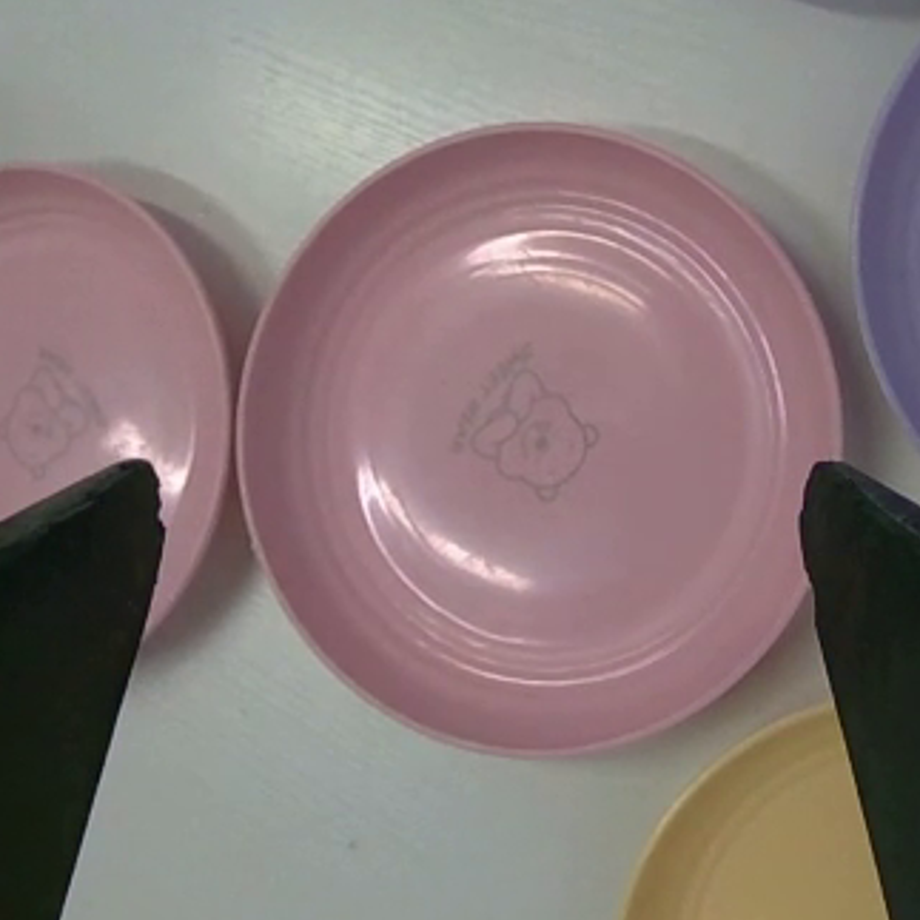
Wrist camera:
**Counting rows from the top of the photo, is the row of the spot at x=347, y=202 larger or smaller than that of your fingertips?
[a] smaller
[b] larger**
a

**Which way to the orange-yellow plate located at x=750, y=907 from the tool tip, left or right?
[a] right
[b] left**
a

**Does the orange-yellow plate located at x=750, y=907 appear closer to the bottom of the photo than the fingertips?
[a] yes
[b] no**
a

